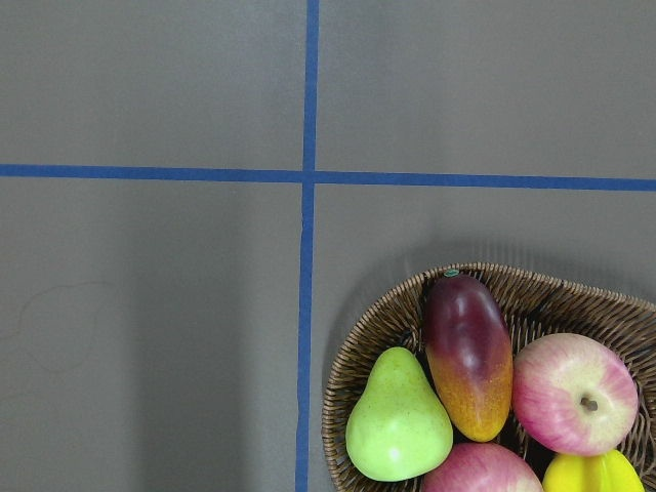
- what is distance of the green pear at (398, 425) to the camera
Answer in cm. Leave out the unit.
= 32
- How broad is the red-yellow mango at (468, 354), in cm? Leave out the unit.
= 6
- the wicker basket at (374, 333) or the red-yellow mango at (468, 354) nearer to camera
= red-yellow mango
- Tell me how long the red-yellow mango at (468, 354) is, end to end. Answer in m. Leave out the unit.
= 0.12
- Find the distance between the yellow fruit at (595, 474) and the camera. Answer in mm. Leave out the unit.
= 316
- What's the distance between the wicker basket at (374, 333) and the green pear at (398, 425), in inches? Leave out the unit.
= 3
